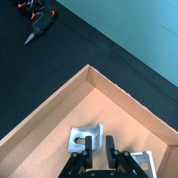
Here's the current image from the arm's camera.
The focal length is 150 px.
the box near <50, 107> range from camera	21.4 centimeters
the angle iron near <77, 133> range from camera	21.3 centimeters
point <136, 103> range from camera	22.9 centimeters
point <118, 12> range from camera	57.3 centimeters
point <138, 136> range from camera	24.0 centimeters
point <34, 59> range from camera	27.0 centimeters
